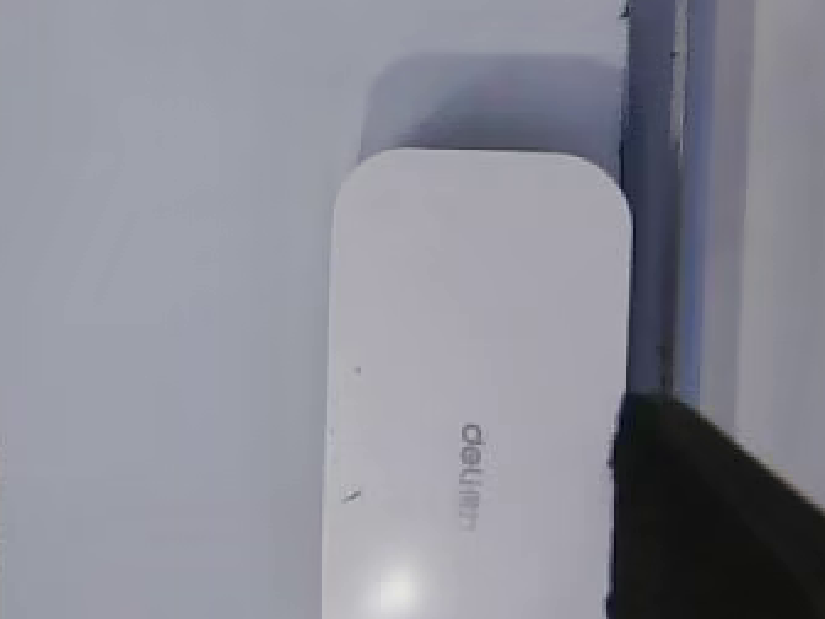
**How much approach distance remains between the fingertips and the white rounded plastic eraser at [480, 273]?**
approx. 11.7 centimetres

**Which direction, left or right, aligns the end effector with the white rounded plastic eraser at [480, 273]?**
right

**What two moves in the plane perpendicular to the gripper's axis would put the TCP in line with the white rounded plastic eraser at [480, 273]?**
3.9 centimetres to the right, 3.7 centimetres down

